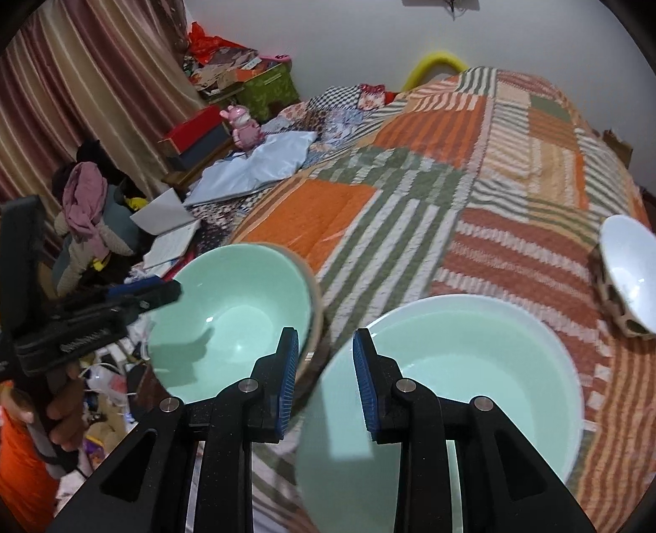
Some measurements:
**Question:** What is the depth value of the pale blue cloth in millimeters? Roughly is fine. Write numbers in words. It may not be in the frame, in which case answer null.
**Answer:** Seven hundred sixteen millimetres

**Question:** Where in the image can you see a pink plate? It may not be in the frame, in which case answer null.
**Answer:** null

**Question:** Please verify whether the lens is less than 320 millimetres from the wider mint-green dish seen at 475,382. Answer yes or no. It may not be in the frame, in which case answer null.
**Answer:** Yes

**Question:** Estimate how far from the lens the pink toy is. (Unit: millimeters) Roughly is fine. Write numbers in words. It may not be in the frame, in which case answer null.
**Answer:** Nine hundred three millimetres

